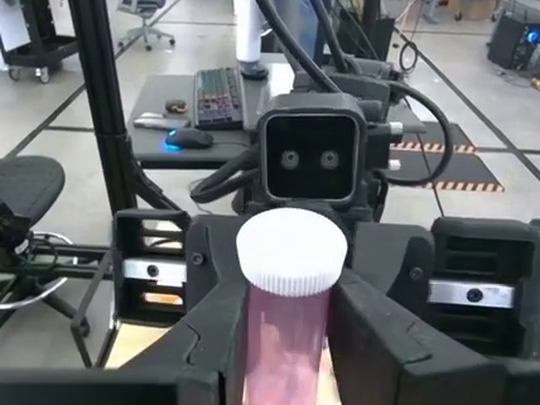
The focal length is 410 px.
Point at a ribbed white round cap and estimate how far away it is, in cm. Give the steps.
Location: (290, 240)
Endpoints: (237, 252), (346, 252)
Size in pixels = 346 - 237 = 109 px
Real size ≈ 2.4 cm
Depth = focal length · real size / size in pixels = 410 · 2.4 / 109 = 9.0 cm
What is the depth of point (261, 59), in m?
1.319
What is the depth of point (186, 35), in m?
4.600
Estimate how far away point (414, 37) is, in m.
5.210
